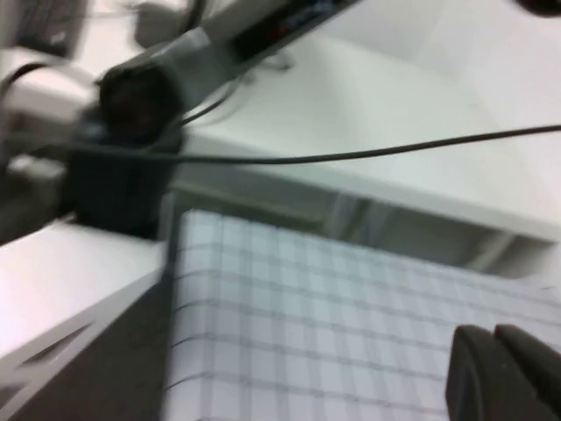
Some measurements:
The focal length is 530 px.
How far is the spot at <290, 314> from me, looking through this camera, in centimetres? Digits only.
63.3

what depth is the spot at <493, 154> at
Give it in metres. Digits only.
1.001

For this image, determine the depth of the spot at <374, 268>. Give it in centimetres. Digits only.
75.0

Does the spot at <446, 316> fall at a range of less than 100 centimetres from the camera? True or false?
True

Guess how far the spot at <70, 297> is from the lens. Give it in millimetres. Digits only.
443

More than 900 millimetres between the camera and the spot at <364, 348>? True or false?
False

